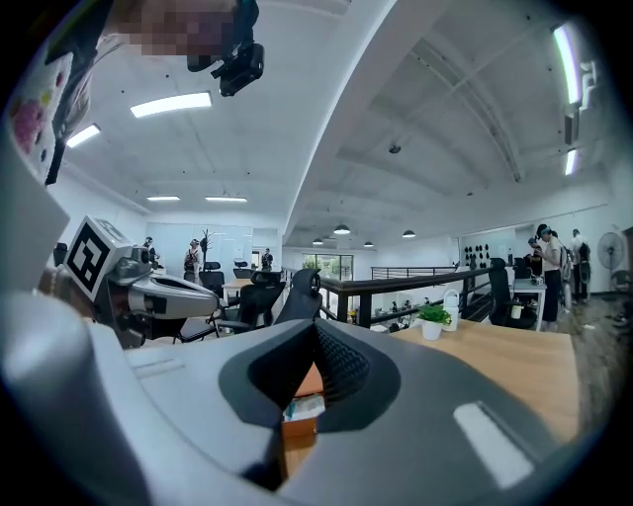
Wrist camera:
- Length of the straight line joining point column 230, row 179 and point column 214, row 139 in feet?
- 5 feet.
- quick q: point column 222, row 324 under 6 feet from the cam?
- Yes.
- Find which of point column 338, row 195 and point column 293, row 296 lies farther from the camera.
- Point column 338, row 195.
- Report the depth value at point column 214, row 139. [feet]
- 8 feet.
